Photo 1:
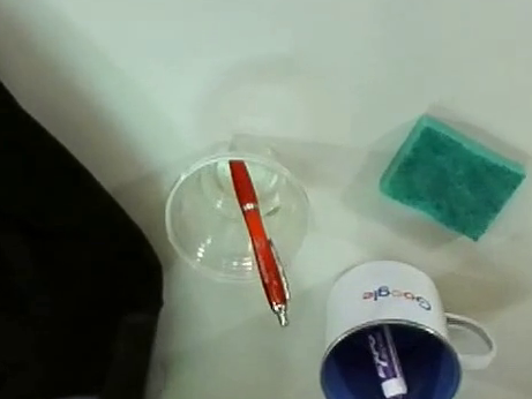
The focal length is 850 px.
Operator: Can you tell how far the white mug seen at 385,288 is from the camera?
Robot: 0.604 m.
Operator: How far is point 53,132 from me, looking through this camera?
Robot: 0.600 m.
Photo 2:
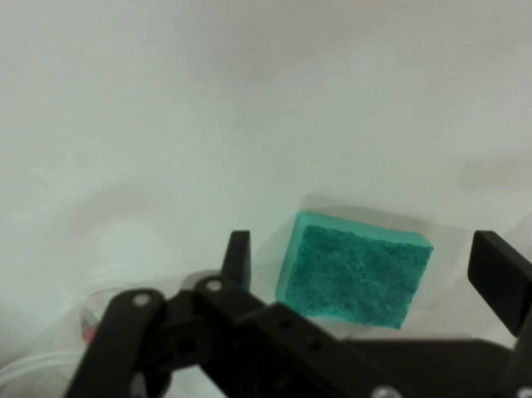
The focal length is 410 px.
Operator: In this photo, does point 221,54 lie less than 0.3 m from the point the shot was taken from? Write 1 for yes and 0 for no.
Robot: 1
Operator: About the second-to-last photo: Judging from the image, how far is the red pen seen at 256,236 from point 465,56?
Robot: 0.179 m.
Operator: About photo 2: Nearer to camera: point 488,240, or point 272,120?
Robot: Point 488,240.
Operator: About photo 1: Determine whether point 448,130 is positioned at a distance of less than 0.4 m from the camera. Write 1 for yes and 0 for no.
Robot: 0
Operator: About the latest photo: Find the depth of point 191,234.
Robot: 0.230 m.
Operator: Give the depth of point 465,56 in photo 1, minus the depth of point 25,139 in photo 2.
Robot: 0.366 m.
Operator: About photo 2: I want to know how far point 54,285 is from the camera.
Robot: 0.230 m.
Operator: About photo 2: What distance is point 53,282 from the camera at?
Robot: 0.230 m.
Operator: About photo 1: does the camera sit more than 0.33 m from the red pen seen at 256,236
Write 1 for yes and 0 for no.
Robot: 1
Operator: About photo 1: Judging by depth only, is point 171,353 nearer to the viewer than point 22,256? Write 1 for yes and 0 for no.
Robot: 0
